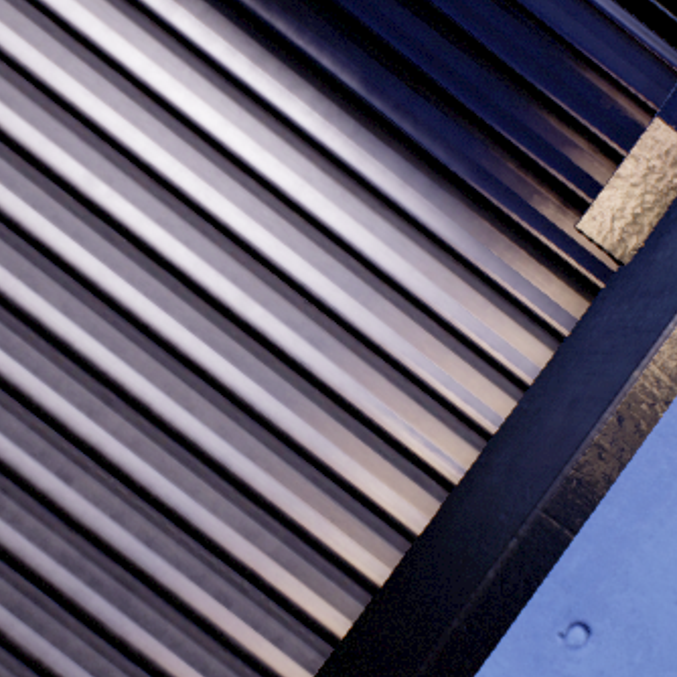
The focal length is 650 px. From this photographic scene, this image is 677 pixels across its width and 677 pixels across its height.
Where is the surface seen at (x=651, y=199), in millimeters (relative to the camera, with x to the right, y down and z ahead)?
(685, -311, 1472)

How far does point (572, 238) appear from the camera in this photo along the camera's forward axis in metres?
1.48

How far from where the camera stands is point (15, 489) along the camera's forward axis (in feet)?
4.36

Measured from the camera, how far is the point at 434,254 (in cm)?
144

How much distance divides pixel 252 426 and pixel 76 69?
2.83ft

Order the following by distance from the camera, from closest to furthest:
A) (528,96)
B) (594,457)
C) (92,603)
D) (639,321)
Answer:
(594,457), (639,321), (92,603), (528,96)

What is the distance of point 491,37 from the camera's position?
146cm

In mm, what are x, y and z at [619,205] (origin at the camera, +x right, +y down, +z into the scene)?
(610, -295, 1459)

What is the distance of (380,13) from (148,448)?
1083mm

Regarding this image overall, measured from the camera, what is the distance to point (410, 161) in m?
1.43

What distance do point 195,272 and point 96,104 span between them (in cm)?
42

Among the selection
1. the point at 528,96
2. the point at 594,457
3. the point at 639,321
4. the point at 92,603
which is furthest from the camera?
the point at 528,96

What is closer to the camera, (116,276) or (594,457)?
(594,457)

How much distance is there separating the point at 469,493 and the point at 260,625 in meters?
0.52

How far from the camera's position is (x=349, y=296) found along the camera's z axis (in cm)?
142

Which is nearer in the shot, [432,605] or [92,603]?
[432,605]

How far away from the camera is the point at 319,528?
4.62 ft

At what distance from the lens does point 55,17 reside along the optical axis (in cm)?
134

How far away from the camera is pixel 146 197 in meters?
1.36

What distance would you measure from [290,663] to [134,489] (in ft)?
1.62

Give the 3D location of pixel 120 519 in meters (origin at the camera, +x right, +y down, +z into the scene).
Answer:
(-0.46, 0.38, 1.36)

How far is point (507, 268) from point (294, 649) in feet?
3.08

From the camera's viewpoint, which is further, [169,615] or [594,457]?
[169,615]
